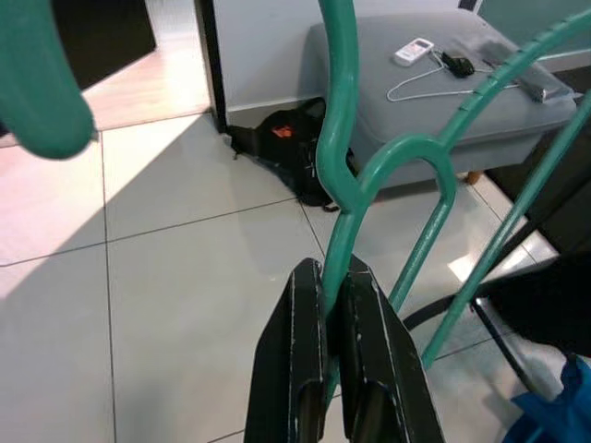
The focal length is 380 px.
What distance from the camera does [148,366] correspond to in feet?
2.541

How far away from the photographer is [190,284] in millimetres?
868

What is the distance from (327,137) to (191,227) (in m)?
0.915

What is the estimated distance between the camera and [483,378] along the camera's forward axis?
83.0cm

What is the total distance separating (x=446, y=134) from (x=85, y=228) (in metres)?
0.991

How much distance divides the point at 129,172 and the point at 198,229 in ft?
0.896

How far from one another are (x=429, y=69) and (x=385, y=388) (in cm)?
94.5

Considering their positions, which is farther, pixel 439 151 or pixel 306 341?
pixel 439 151

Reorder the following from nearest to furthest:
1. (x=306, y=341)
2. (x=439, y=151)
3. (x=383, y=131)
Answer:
(x=306, y=341)
(x=439, y=151)
(x=383, y=131)

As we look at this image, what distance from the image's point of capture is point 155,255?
901 mm

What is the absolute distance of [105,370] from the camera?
2.516 ft

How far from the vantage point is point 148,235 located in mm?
927

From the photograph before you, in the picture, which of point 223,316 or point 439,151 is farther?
point 223,316

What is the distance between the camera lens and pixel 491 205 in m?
1.113

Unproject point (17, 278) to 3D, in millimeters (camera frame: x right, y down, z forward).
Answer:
(-632, 131, 852)

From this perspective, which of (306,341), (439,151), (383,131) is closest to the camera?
(306,341)

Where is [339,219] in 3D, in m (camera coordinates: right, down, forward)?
(0.010, 0.000, 0.085)

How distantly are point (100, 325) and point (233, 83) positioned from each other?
73.7cm

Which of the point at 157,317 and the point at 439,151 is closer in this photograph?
the point at 439,151

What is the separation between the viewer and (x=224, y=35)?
38.71 inches

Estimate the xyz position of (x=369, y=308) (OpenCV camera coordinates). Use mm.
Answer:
(15, 18, 78)

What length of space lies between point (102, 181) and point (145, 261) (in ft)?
0.932

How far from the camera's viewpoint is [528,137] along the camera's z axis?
2.969 ft
